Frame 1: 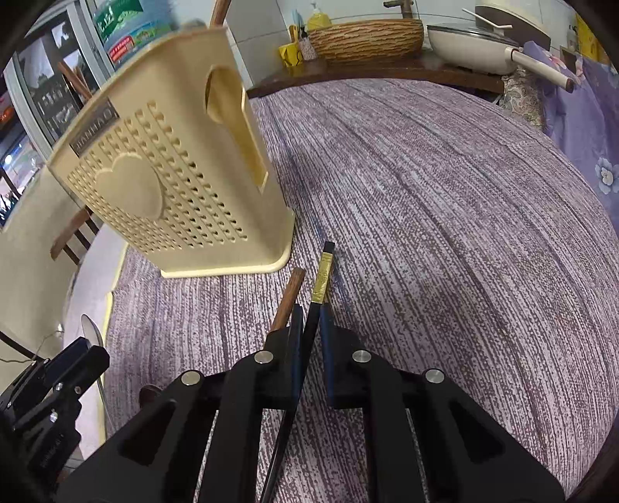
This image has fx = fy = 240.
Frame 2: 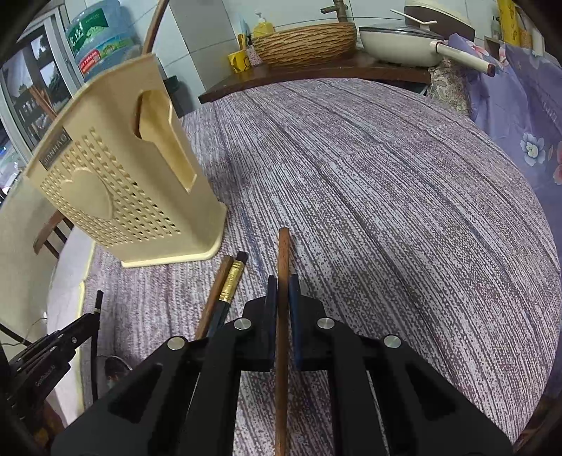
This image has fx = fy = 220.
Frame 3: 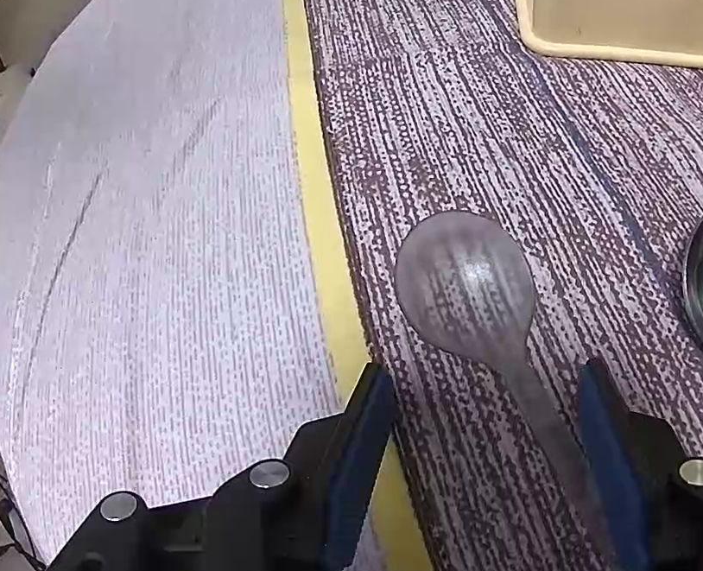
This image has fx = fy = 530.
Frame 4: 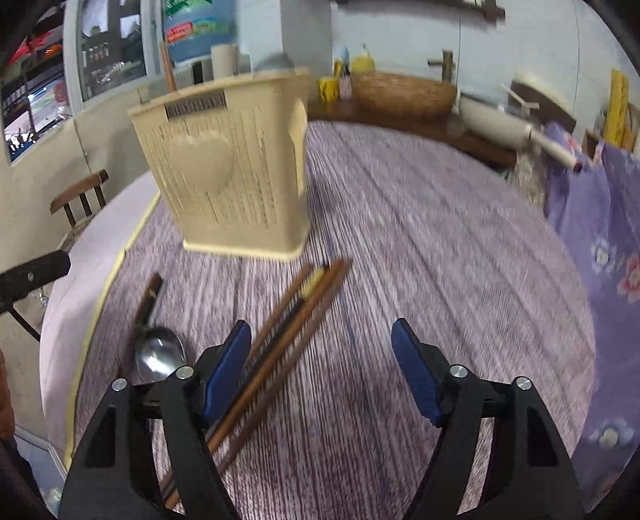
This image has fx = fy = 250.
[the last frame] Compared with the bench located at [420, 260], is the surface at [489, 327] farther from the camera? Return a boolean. false
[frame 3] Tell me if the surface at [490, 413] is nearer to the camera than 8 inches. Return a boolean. true
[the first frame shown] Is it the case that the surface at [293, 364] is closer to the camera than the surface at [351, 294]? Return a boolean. true
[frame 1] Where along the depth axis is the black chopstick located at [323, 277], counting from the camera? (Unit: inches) 5.6
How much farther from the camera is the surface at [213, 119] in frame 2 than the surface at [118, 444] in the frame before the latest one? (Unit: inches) 9.8
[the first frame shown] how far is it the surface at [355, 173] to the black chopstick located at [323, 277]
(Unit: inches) 4.5
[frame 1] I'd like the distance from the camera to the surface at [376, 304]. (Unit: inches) 5.3
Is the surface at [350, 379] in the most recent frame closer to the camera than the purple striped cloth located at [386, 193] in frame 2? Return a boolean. true
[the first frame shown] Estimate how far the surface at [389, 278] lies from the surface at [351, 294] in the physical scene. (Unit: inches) 1.0
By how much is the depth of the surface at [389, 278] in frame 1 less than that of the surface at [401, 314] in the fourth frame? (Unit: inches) 1.4
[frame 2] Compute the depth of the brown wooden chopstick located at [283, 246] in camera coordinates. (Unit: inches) 5.9
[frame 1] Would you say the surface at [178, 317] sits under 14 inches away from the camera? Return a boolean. true
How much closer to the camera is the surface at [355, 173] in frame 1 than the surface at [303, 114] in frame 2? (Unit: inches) 3.5
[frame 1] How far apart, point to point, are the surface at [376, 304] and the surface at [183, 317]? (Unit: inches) 5.7
